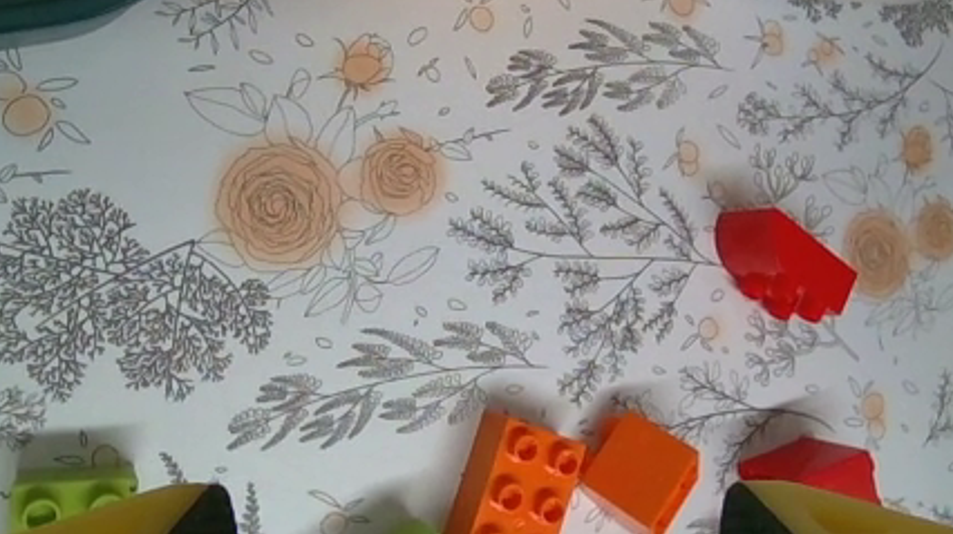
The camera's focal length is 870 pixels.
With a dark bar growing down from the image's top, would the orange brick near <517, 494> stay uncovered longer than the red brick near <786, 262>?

yes

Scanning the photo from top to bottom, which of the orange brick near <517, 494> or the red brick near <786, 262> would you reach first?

the red brick

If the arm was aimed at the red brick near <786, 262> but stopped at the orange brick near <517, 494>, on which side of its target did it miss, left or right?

left

